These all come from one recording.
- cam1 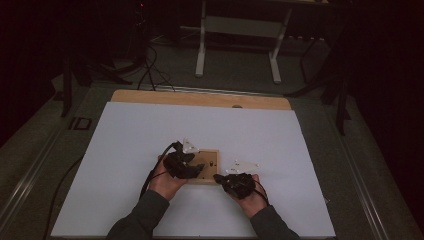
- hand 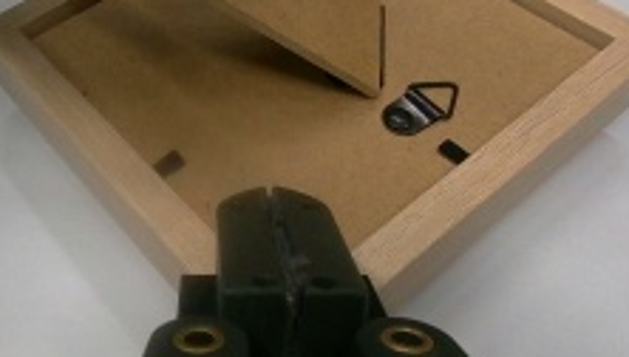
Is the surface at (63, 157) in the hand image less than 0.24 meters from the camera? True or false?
True
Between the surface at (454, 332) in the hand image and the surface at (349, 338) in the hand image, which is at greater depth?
The surface at (454, 332) in the hand image, it's more distant.
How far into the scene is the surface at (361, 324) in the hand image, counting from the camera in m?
0.073 meters or so.
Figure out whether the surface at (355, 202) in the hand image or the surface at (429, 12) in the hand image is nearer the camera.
The surface at (355, 202) in the hand image is in front.
